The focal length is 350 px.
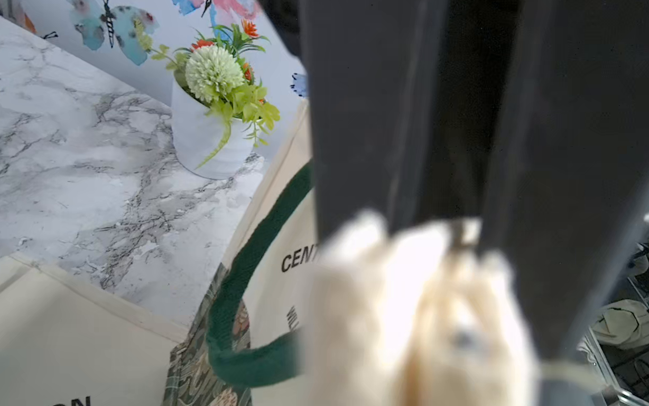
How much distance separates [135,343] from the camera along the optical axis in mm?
353

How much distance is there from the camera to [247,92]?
48.6cm

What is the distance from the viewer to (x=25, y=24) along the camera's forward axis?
2.360 ft

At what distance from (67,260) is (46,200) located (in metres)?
0.084

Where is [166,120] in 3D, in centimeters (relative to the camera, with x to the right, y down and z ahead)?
(-24.8, -11.8, 65.2)

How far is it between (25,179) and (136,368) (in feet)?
0.845

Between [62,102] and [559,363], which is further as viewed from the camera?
[62,102]

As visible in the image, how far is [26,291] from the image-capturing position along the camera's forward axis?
0.358m

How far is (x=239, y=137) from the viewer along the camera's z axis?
519 mm

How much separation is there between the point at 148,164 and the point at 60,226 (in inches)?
5.92

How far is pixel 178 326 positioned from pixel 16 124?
32.4cm

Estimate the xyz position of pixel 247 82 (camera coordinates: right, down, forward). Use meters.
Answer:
(-0.092, -0.138, 0.497)

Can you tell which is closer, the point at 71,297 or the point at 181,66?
the point at 71,297

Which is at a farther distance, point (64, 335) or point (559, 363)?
point (64, 335)

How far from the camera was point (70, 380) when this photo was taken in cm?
31.2

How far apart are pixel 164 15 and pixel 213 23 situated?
79 millimetres

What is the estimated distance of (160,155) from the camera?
58.3 centimetres

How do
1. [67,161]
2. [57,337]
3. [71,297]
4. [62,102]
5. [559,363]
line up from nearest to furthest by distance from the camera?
[559,363] → [57,337] → [71,297] → [67,161] → [62,102]

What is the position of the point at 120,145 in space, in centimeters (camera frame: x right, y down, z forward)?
(-27.6, -6.9, 56.6)

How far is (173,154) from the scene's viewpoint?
0.597 m

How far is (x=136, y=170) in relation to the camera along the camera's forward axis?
0.542m

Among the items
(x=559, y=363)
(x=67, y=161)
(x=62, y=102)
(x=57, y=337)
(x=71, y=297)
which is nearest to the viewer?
(x=559, y=363)

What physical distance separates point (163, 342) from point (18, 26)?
0.626 meters
